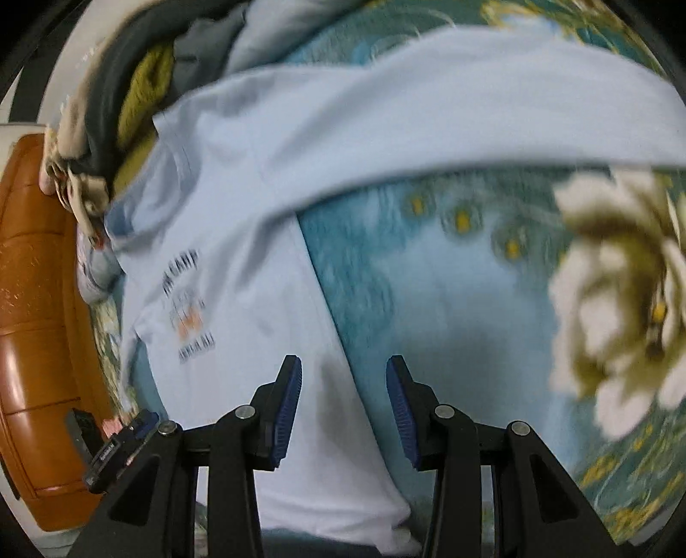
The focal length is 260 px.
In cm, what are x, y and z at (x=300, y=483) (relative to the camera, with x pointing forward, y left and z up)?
(19.0, 3.7, -17.2)

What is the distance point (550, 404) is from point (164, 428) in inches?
7.25

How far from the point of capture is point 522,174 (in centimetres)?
11.0

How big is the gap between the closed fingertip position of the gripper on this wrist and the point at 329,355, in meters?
0.041

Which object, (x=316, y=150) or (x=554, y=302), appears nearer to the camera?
(x=554, y=302)

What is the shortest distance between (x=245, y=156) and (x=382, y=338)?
0.185m

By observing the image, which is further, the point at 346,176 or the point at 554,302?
the point at 346,176

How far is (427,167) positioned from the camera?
0.136m

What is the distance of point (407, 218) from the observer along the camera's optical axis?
0.145 meters

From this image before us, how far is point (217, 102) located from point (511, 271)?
282 millimetres

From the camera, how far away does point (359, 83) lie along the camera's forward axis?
0.137 m

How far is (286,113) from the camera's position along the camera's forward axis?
0.170 m

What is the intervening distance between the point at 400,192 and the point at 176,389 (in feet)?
1.059

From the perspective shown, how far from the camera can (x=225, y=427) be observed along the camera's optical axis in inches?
2.65

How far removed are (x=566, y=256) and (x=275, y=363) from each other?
19.7 cm

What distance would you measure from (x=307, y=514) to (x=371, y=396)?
16.2cm

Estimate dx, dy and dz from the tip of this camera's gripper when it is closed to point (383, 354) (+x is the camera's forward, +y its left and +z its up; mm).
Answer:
(27, -24, -1)

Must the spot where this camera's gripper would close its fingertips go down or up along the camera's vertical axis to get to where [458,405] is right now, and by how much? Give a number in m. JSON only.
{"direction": "down", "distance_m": 0.031}

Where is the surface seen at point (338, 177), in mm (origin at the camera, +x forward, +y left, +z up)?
(156, 2, 73)

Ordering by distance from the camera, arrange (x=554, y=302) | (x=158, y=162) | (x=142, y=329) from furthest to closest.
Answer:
(x=142, y=329), (x=158, y=162), (x=554, y=302)

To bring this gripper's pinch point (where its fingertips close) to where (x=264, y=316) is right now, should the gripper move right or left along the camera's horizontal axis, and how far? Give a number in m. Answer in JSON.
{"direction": "left", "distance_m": 0.056}

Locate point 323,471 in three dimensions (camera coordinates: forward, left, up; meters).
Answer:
(0.178, 0.015, -0.145)

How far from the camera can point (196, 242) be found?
21.4 centimetres

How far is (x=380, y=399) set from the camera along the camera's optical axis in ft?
0.521

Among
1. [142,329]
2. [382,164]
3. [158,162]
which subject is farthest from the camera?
[142,329]

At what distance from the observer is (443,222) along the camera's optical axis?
0.444 ft

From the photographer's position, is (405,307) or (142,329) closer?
(405,307)
